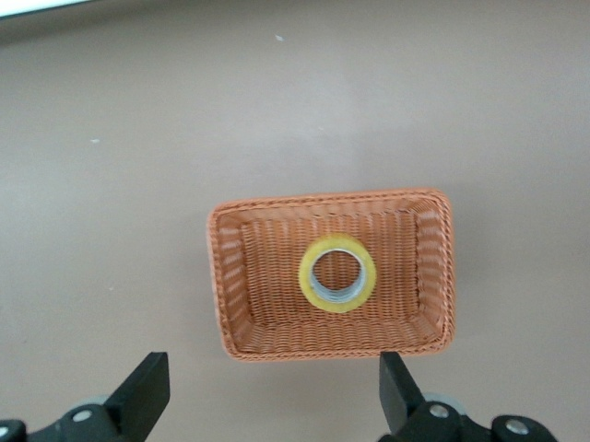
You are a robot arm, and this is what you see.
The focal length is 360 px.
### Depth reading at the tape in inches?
21.5

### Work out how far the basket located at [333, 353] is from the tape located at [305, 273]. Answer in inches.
4.8

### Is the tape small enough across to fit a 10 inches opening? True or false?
True.

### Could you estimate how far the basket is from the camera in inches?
20.4

